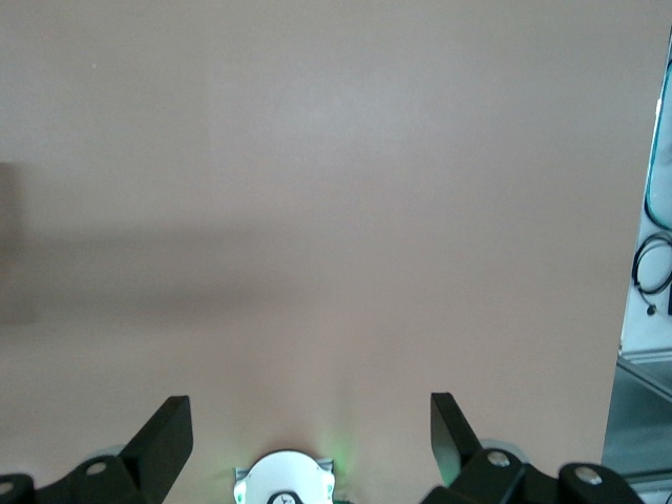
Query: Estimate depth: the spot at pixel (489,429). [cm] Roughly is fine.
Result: Roughly 81 cm.
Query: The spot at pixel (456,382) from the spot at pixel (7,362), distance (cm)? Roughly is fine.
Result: Roughly 77 cm.
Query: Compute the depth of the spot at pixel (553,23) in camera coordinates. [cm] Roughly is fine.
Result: Roughly 65 cm.
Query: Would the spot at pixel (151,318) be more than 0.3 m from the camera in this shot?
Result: Yes.
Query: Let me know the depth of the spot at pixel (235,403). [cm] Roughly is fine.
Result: Roughly 72 cm.
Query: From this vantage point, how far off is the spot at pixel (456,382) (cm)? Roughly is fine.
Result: Roughly 77 cm.
